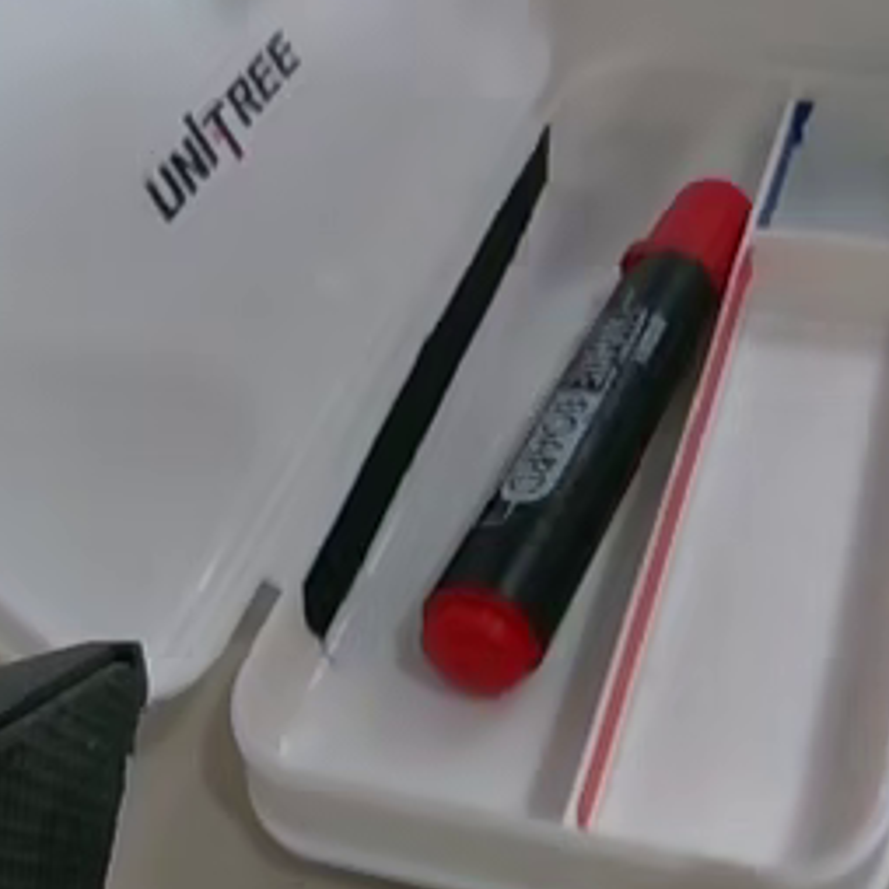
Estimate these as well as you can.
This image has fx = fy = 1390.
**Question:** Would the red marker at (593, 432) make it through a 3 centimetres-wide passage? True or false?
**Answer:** true

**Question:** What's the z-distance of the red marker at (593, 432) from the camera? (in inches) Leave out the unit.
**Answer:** 8.5

